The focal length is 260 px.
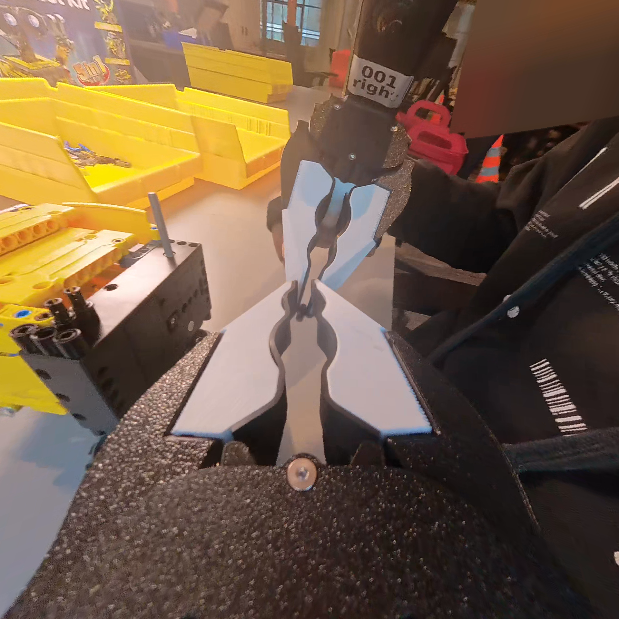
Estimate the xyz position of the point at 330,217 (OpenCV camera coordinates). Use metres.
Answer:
(0.017, -0.075, 0.213)

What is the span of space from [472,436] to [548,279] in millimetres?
153

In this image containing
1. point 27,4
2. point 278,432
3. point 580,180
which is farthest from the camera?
point 27,4

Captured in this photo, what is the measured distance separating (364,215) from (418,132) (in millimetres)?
891

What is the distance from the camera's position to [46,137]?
25.2cm

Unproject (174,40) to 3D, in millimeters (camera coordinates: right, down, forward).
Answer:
(-408, -814, 785)

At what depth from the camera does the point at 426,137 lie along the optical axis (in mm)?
858

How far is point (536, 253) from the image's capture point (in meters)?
0.18

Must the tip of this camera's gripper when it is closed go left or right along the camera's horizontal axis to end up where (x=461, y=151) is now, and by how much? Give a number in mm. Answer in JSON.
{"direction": "right", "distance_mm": 487}

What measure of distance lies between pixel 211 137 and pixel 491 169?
2056 millimetres

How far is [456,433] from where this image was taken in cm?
6.4

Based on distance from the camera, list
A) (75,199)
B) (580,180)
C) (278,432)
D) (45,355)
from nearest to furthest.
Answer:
(278,432) → (45,355) → (580,180) → (75,199)

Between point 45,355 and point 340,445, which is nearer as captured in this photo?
point 340,445

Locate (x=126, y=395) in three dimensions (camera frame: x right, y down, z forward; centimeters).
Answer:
(-8.8, 4.2, 12.5)

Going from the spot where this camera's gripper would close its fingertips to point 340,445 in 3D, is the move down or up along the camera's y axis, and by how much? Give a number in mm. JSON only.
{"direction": "down", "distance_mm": 54}

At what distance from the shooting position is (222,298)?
0.27 m

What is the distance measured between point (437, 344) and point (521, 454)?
13.2 cm

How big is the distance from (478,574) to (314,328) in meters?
0.22

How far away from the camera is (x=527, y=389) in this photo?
14.5 cm

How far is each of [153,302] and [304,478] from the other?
122 millimetres

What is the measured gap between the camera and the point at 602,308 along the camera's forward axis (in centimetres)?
13.2

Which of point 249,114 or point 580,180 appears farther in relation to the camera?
point 249,114

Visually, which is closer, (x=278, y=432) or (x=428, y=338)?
(x=278, y=432)

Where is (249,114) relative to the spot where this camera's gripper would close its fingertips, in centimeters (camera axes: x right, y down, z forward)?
(-13.0, -40.7, 40.8)

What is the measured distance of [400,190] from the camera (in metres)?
0.18

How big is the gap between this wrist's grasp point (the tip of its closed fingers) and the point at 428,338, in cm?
17.2

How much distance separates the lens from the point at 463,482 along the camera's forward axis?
0.06 meters
